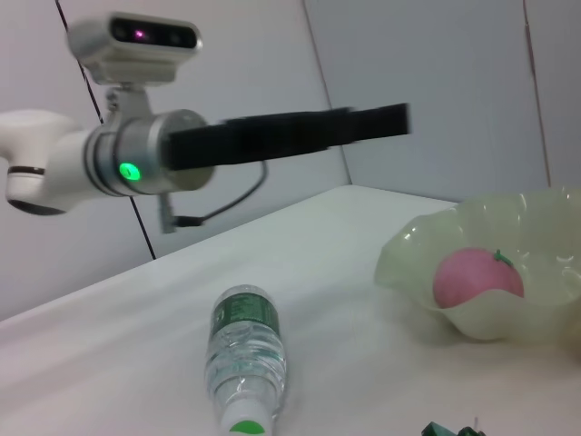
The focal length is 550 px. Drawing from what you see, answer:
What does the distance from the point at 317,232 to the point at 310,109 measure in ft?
0.816

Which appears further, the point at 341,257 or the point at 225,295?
the point at 341,257

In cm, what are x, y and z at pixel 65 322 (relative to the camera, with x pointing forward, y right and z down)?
(68.0, -28.3, 12.7)

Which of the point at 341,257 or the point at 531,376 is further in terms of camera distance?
the point at 341,257

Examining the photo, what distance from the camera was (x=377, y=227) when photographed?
706 mm

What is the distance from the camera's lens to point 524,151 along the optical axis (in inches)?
23.32

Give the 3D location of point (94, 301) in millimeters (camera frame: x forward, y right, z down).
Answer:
(729, -265, 108)

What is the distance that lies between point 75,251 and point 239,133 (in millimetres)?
599

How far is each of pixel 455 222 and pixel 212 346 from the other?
0.852 ft

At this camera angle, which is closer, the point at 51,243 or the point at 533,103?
the point at 533,103

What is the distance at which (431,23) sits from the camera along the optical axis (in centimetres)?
64.1

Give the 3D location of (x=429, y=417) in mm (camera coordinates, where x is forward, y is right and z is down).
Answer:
(352, 85, 126)

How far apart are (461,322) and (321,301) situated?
18.8 cm

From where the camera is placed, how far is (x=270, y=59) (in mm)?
866

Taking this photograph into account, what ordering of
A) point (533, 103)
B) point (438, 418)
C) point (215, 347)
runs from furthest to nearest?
point (533, 103) > point (215, 347) > point (438, 418)

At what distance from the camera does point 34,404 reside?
0.506 metres

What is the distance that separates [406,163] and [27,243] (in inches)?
21.80

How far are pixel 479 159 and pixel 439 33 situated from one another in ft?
0.503

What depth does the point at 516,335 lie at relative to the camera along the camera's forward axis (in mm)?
389

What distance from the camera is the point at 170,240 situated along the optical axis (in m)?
0.879

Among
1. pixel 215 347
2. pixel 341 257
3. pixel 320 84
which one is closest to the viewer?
pixel 215 347

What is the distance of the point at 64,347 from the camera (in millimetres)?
611

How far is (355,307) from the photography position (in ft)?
1.697
